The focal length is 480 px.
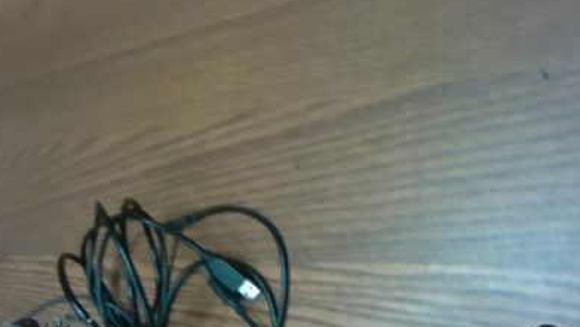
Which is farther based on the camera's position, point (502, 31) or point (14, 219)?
point (14, 219)

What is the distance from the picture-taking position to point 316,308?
32.0 cm

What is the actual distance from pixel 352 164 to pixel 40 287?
32.8cm

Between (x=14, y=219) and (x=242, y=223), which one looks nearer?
(x=242, y=223)

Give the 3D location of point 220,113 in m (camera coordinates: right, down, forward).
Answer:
(-0.059, -0.042, 0.410)

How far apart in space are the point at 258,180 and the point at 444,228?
0.144m

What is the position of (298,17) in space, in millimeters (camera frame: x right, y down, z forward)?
(8, -120, 399)

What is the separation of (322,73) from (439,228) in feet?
0.487

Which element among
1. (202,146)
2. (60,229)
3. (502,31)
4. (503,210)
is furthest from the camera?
(60,229)

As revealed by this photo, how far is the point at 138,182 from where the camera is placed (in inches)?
17.10

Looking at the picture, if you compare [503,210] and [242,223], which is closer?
[503,210]

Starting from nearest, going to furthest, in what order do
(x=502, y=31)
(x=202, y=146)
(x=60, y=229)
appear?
(x=502, y=31)
(x=202, y=146)
(x=60, y=229)

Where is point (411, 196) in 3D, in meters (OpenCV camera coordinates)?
(0.079, 0.022, 0.310)

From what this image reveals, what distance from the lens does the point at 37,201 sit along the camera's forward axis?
0.498 meters

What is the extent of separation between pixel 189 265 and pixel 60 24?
0.367 meters

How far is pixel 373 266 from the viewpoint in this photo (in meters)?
0.309

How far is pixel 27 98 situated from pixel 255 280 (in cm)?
38.8

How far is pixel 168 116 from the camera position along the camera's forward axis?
1.439 ft

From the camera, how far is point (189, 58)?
1.467 ft

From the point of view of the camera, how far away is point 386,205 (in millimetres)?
317

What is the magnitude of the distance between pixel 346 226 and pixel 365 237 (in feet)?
0.051

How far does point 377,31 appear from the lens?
1.173 feet

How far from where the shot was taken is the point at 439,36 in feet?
1.090
